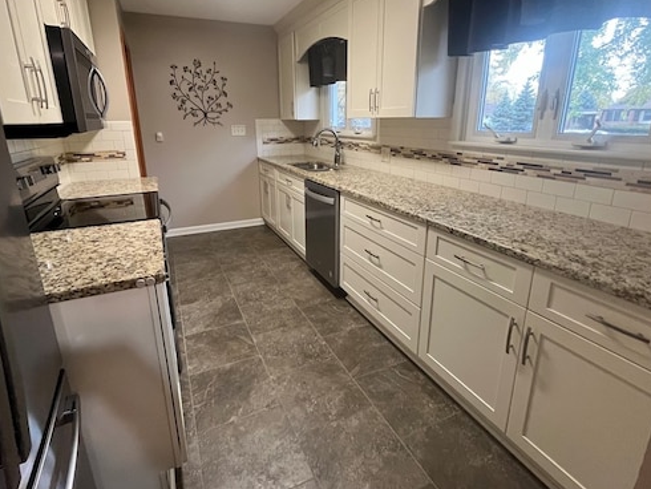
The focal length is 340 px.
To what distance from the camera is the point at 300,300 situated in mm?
2686

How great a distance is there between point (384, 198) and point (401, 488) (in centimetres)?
135

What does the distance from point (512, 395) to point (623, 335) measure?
0.51 meters

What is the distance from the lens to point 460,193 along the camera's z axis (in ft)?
7.00

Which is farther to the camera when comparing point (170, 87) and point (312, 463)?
point (170, 87)

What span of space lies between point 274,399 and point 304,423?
21 centimetres

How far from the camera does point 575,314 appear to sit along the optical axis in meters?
1.14

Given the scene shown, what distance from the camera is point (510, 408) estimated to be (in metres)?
1.44

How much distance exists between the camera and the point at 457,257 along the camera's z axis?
1.54 meters

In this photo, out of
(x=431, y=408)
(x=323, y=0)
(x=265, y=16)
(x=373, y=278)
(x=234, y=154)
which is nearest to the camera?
(x=431, y=408)

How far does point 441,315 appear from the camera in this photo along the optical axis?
1.71 metres

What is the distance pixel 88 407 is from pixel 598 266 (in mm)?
1652

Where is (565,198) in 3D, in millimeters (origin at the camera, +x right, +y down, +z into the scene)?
(1151, -231, 1660)

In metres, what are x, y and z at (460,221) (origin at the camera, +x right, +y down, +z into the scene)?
(0.62, -0.12, 1.59)

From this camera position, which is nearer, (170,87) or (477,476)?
(477,476)

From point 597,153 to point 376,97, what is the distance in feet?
4.40

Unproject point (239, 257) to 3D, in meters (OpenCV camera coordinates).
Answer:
(-0.88, 0.11, 3.46)

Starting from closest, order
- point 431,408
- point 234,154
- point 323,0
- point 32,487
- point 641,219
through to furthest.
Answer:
point 32,487 → point 641,219 → point 431,408 → point 323,0 → point 234,154

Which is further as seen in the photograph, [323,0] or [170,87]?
[170,87]

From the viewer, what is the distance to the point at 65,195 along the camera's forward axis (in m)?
2.25

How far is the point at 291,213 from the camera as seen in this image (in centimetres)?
339

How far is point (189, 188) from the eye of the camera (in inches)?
155

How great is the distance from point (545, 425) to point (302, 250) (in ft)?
7.50
